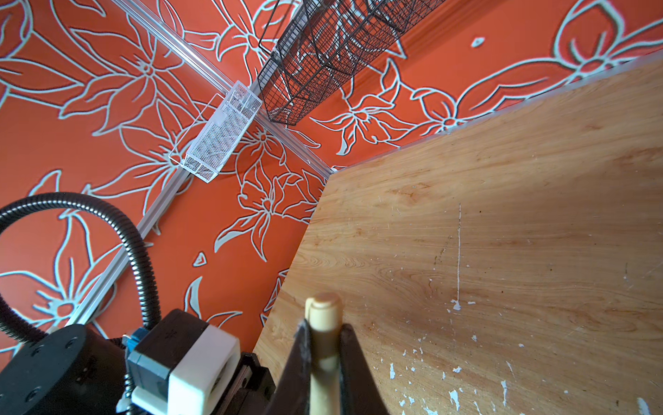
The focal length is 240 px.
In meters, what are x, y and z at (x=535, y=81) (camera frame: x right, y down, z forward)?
(0.374, -0.218, 0.438)

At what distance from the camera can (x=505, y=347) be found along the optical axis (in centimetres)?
29.5

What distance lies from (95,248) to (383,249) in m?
0.69

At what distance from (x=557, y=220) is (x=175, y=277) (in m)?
0.82

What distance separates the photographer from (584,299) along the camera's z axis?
10.52 inches

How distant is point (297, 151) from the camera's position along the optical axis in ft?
3.00

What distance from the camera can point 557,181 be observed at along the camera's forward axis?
342mm

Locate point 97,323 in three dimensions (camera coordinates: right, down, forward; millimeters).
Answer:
(-558, 258, 557)

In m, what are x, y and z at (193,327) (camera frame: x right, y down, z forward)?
(-0.080, 0.065, 0.136)

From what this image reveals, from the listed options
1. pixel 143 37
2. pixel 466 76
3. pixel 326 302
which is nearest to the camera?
pixel 326 302

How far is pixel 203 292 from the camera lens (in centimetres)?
69.2

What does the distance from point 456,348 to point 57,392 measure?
1.292 feet

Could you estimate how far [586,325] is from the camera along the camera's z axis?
257 mm

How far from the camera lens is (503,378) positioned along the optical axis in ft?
0.93

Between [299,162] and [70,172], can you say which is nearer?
[70,172]

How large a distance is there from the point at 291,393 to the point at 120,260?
73.6 centimetres

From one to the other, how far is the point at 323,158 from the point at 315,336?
86.9cm

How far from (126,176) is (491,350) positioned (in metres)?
0.84

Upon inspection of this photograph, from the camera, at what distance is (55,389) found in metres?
0.14

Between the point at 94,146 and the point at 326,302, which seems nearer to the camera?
the point at 326,302

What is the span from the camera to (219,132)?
0.62 metres

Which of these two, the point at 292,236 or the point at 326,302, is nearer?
the point at 326,302

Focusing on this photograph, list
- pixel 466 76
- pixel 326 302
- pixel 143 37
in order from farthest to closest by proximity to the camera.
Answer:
pixel 143 37
pixel 466 76
pixel 326 302
